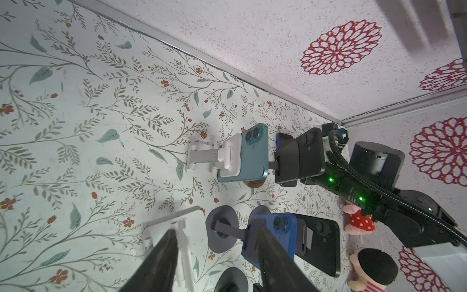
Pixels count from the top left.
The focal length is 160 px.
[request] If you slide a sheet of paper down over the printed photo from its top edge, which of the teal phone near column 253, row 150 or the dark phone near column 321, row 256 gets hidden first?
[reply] The teal phone.
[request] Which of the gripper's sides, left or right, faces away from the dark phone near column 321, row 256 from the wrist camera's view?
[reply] Left.
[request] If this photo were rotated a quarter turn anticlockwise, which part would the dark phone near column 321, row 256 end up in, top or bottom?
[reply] Top.
